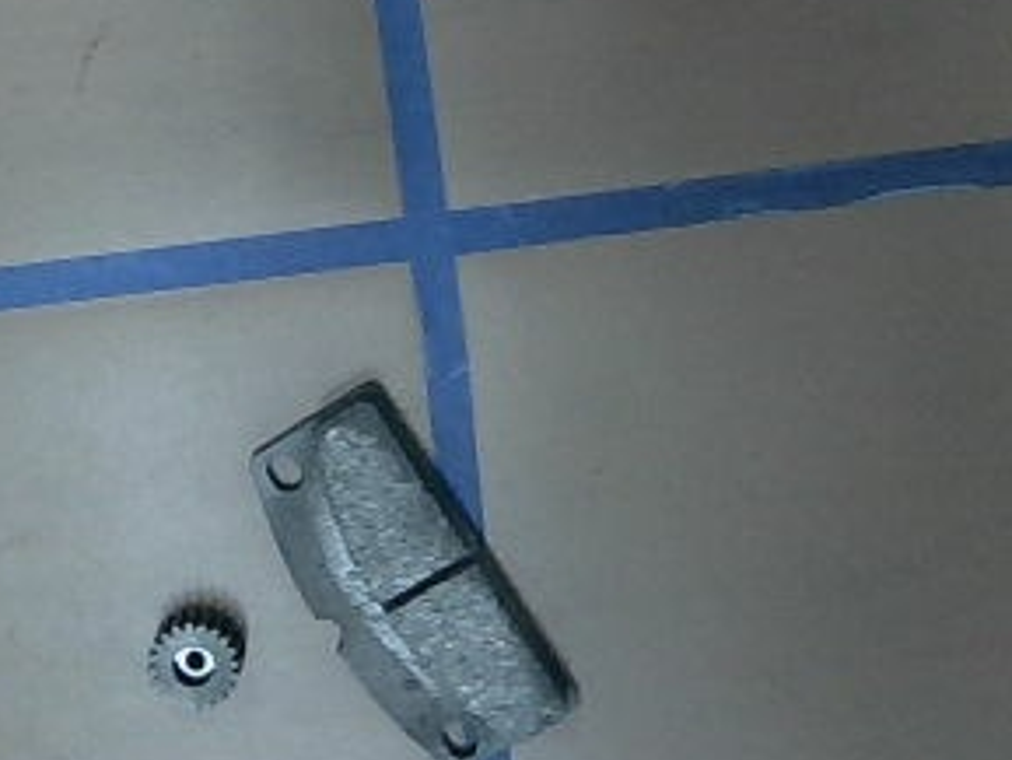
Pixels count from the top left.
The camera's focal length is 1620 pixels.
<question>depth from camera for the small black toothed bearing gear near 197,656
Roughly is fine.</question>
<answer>38 centimetres</answer>
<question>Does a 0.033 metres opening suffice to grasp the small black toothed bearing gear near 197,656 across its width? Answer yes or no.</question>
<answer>yes</answer>
